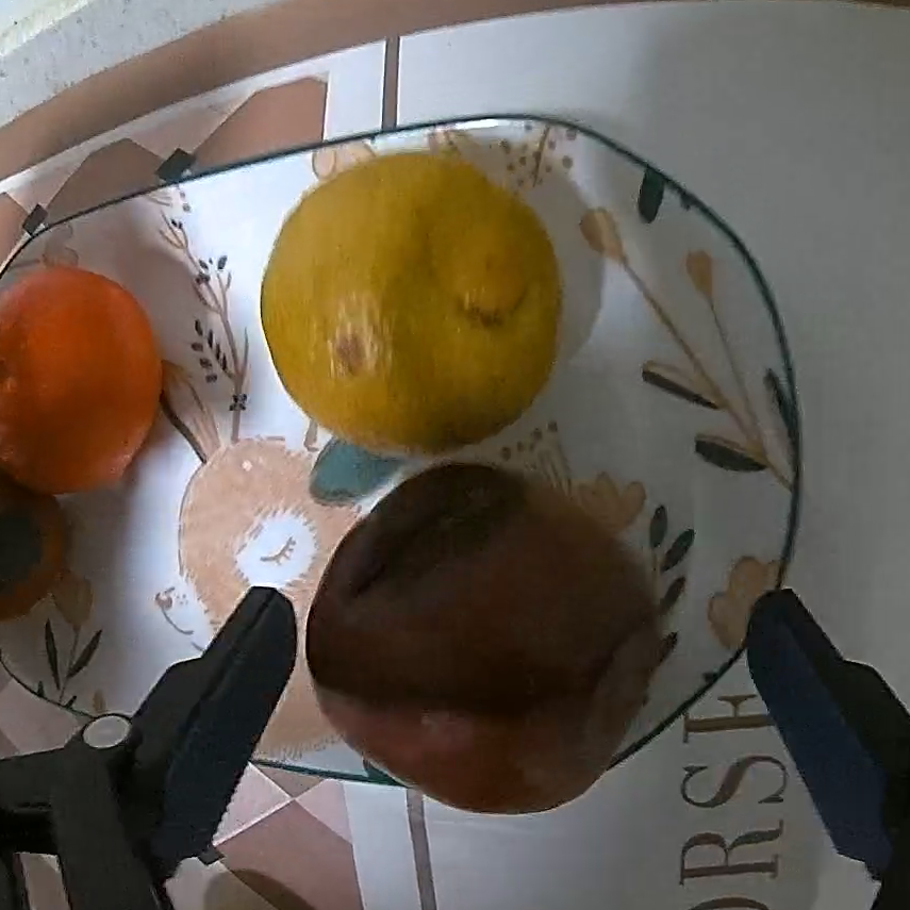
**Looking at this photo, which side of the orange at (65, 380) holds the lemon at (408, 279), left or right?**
right

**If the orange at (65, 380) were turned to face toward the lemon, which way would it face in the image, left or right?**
right

